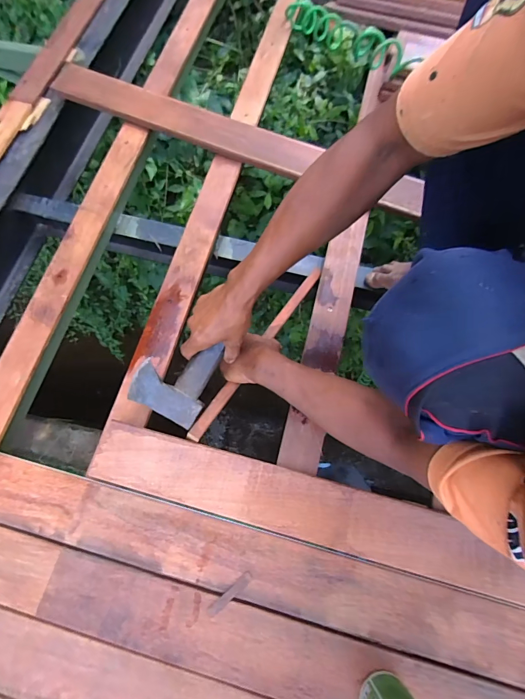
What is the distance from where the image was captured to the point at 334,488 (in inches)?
21.21

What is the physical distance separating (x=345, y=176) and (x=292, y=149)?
17.67 inches

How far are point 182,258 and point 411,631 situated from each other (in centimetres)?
69.3

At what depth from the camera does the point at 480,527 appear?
1.013 feet

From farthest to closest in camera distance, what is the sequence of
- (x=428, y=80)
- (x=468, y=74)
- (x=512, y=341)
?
(x=428, y=80), (x=468, y=74), (x=512, y=341)

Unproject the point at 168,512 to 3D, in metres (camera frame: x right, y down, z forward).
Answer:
(-0.141, 0.243, 0.527)

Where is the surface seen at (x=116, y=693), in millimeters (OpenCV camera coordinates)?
(-189, 444, 452)

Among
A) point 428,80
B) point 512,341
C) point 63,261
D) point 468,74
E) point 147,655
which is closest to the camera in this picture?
point 512,341

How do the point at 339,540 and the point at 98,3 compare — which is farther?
the point at 98,3

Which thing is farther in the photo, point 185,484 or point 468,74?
point 185,484

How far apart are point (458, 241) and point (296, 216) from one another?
1.007 feet

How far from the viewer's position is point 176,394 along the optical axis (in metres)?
0.559

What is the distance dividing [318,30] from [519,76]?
888 millimetres

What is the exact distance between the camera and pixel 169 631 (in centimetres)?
47.4

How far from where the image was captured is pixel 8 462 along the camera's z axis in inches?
21.76

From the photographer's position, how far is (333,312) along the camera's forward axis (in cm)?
66.7

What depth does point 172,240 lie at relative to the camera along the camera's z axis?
80.3 centimetres

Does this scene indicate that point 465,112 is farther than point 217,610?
No

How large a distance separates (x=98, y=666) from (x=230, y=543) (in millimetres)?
224

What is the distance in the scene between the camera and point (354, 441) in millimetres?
448

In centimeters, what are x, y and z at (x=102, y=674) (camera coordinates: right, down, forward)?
(-20.9, 42.5, 45.9)

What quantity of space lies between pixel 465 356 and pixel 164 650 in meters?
0.532

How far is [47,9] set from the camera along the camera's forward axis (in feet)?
4.373
